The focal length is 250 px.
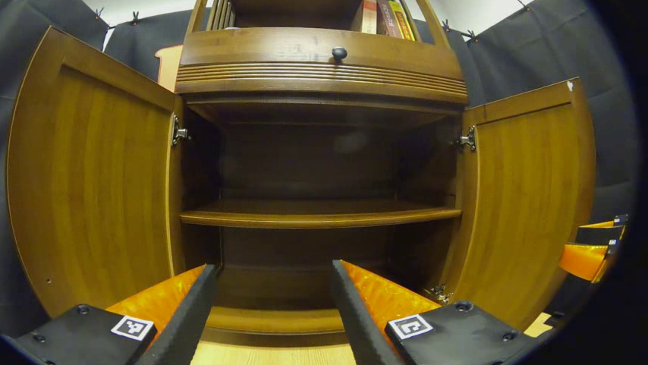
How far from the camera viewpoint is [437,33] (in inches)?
17.33

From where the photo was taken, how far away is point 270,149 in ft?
2.293

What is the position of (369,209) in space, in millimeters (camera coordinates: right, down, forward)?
(99, 67, 511)

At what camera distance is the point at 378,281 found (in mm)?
120

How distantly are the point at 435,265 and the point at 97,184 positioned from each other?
2.165 ft

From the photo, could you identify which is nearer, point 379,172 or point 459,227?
point 459,227

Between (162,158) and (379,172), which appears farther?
(379,172)

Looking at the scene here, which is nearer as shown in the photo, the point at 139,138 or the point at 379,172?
the point at 139,138

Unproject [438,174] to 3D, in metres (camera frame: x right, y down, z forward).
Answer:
(0.279, -0.013, 0.540)

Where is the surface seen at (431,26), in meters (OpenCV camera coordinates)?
(0.304, -0.420, 0.452)

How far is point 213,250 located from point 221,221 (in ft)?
1.061

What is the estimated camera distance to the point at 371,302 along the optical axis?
4.05 inches

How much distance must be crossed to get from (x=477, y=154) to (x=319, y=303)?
20.63 inches

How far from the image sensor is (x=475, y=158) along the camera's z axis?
0.393m

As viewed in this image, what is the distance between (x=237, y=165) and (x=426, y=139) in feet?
1.795

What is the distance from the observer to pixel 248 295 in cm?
57.9

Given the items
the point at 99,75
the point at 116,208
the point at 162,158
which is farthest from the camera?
the point at 162,158

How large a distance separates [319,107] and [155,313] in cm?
40.5

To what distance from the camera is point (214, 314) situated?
455mm

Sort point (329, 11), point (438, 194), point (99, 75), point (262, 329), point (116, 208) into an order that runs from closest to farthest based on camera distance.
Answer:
point (99, 75)
point (116, 208)
point (262, 329)
point (438, 194)
point (329, 11)

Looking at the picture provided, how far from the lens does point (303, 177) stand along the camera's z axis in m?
0.730

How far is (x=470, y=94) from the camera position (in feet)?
3.440

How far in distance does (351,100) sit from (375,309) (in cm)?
36.9
